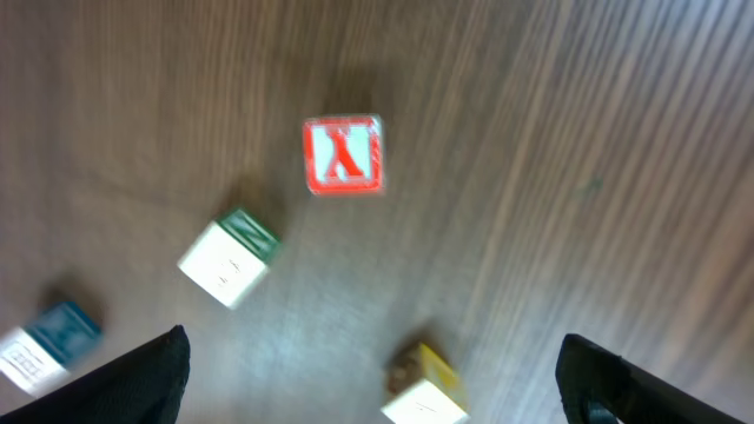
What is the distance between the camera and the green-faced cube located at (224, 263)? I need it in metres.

0.171 metres

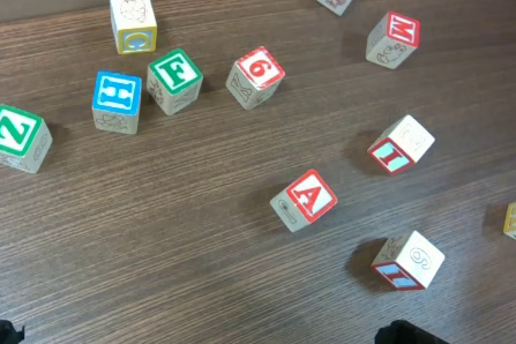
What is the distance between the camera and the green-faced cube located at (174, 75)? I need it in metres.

0.267 metres

